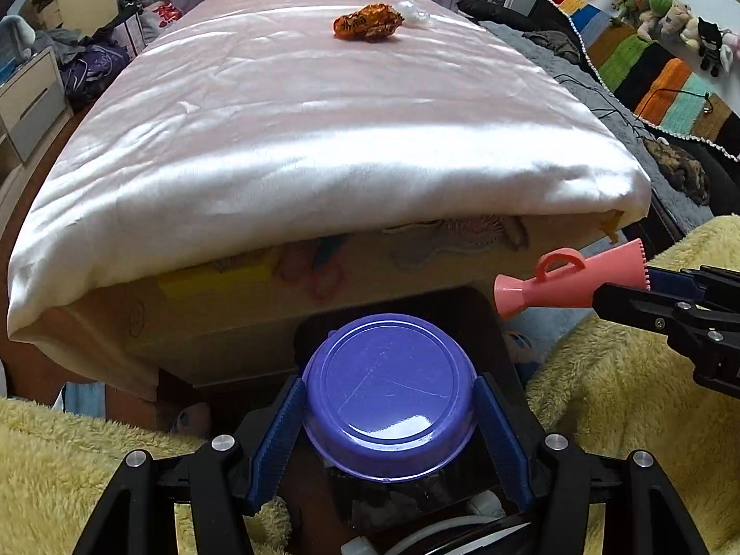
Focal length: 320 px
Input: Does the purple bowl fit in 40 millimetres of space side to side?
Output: no
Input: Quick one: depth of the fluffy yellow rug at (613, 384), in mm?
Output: 220 millimetres
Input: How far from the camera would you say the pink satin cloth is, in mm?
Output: 149 millimetres
